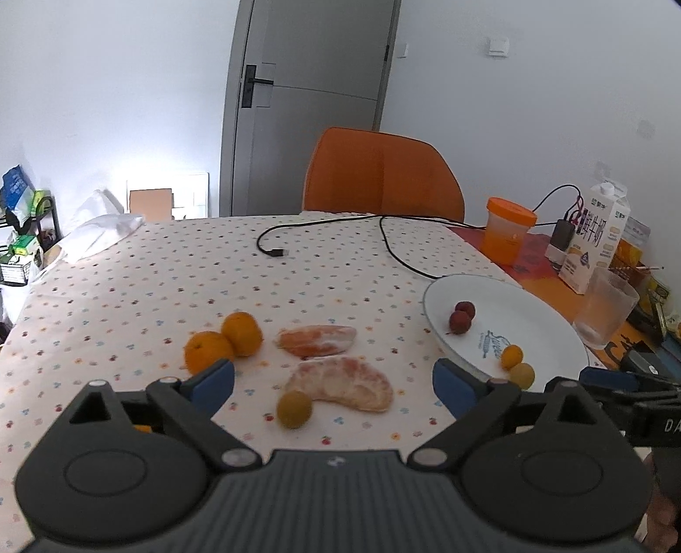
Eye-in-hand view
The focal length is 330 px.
Q1. Find the real distance, not the image one, between point <312, 106> and point <235, 236>.
A1. Just about 140.0 cm.

Q2. How do point <580, 255> and point <461, 233> compare, which is closer to the camera?
A2. It's point <580, 255>.

Q3. How far does point <525, 186> lie from the point of view of this shot?
A3. Close to 95.7 cm.

Q4. Estimate the camera's range to point <563, 73>.
A4. About 70.0 cm.

